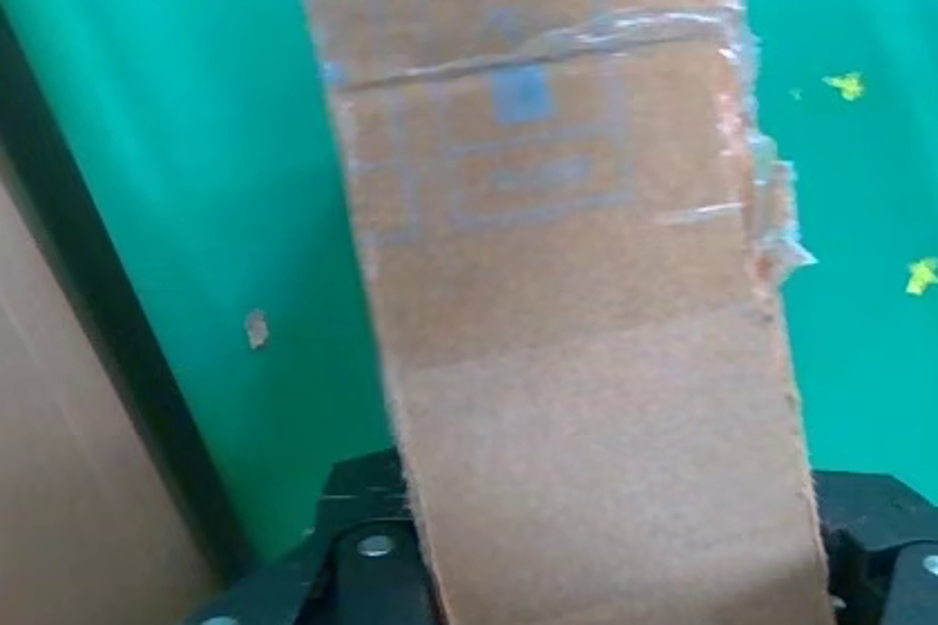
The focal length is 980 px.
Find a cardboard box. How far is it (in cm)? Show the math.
Pixel: (588, 420)
Edge pixels: (386, 393), (782, 316)
Size in the image = sqrt((782 - 386)^2 + (393 - 316)^2) = 403 px
Physical size ≈ 4.8 cm
Depth = focal length * physical size / size in the image = 980 * 4.8 / 403 = 11.7 cm
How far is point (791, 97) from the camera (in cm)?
35.3
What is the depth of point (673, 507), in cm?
11.9
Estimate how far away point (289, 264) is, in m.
0.33
